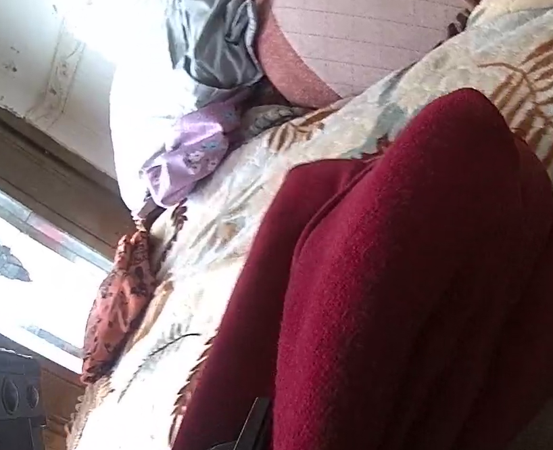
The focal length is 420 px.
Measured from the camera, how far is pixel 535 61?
0.814ft

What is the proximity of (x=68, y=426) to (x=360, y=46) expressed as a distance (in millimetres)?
874

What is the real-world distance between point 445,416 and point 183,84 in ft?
2.141

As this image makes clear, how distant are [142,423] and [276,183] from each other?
0.322 metres

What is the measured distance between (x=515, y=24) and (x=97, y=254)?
4.041 feet

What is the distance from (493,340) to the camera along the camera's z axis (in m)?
0.079

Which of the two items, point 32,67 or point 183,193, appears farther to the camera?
point 32,67

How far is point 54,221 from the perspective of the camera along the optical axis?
1.170 metres

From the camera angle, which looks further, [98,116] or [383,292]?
[98,116]

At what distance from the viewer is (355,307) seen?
74 mm

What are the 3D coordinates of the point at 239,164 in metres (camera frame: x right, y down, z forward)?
(-0.056, -0.091, 0.617)

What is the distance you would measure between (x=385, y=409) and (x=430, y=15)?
0.453 metres

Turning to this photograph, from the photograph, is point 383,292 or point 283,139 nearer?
point 383,292

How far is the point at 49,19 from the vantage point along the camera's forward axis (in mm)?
940

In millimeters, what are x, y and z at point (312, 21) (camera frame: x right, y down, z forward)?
(35, -258, 482)

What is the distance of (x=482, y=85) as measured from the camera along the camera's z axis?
284 millimetres

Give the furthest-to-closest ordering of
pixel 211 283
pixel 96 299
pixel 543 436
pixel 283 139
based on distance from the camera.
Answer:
pixel 96 299 > pixel 283 139 > pixel 211 283 > pixel 543 436

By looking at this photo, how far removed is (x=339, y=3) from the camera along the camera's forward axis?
1.470 feet

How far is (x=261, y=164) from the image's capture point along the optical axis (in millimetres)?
578

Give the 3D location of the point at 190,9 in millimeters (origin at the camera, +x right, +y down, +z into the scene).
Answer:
(-155, -366, 628)

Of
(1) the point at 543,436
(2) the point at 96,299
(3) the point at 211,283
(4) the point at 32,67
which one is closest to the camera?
(1) the point at 543,436

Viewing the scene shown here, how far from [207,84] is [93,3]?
57.1 centimetres

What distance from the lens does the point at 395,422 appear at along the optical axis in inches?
2.88
